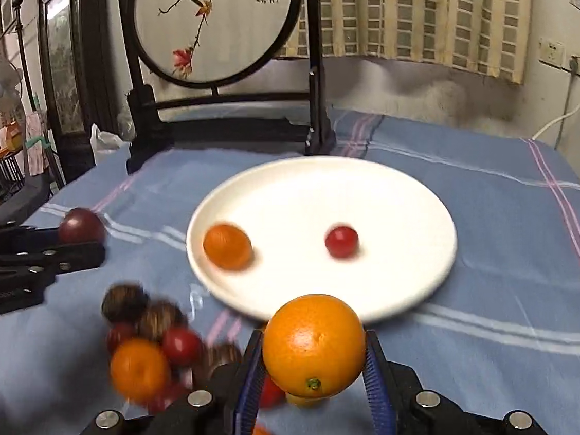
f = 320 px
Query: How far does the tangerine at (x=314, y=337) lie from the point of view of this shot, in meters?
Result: 0.10 m
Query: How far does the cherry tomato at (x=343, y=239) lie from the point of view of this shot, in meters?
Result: 0.28 m
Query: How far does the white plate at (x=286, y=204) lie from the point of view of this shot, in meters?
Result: 0.36 m
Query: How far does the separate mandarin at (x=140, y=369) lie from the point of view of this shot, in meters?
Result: 0.18 m
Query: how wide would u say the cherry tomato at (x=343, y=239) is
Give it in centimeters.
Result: 3 cm
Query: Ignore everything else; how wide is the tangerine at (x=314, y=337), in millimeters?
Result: 35 mm
